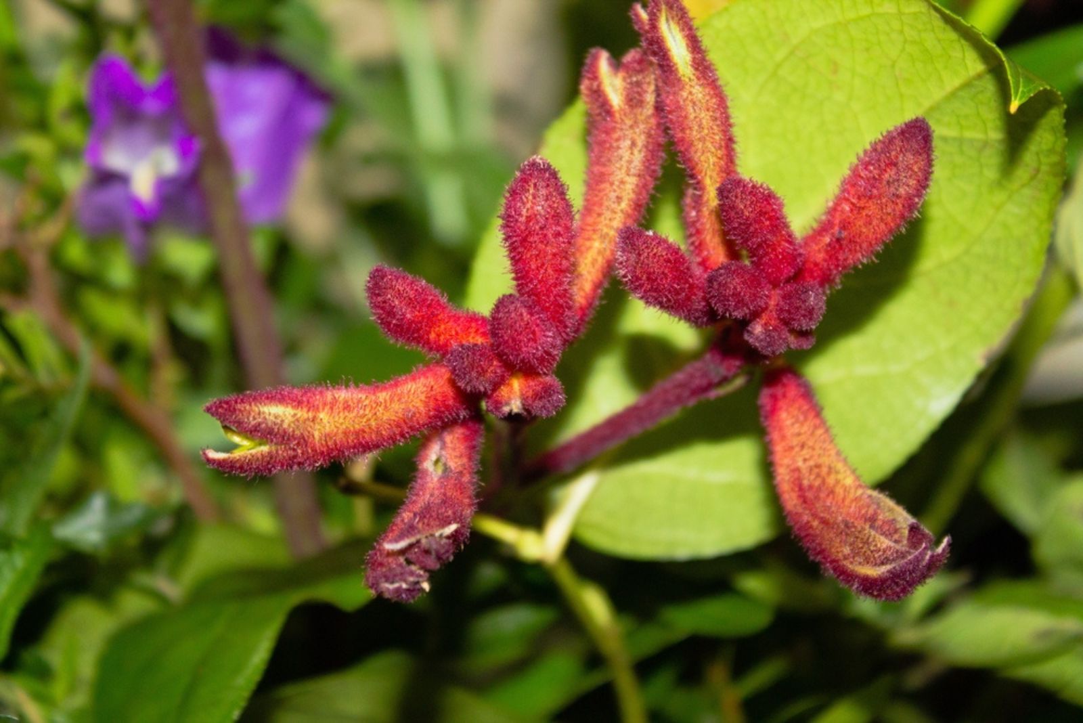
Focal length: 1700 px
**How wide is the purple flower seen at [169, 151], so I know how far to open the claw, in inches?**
Around 1.0 in across.

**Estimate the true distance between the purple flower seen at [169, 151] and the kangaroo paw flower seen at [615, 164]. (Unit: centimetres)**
Approximately 10.5 cm.

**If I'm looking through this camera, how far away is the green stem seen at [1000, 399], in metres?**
It's roughly 0.242 m from the lens.

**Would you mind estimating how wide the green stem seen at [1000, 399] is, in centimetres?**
Somewhere near 0.5 cm.

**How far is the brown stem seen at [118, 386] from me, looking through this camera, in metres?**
Depth: 0.250 m.

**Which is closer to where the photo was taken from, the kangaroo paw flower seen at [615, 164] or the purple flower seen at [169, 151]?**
Pretty sure it's the kangaroo paw flower.

